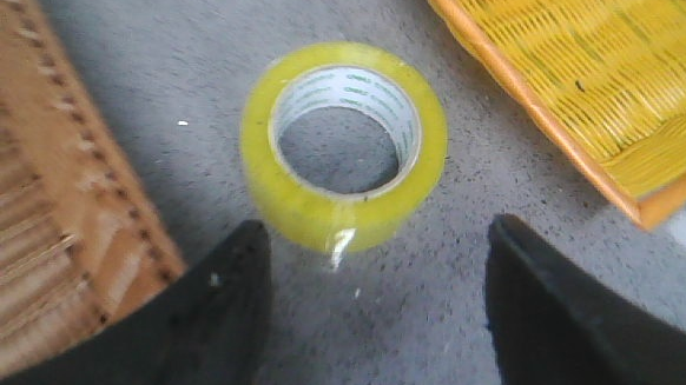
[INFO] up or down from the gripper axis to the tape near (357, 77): down
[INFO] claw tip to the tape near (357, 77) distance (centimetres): 22.4
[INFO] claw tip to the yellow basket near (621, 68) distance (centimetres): 34.7
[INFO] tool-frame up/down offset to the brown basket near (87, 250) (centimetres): down: 8.9
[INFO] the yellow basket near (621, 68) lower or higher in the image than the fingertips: higher
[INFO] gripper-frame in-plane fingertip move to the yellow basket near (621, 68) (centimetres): right: 17.5, down: 3.7
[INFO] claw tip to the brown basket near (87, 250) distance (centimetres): 22.7
